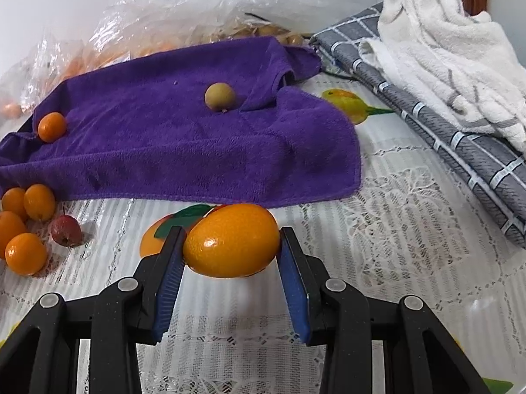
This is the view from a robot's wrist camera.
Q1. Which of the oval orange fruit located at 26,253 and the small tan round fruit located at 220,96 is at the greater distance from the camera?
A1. the small tan round fruit

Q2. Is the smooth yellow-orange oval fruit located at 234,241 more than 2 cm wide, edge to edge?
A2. yes

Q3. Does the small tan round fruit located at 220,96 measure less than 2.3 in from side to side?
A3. yes

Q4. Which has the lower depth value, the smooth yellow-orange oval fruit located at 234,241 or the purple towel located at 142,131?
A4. the smooth yellow-orange oval fruit

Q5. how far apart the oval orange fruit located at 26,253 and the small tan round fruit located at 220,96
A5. 0.207 m

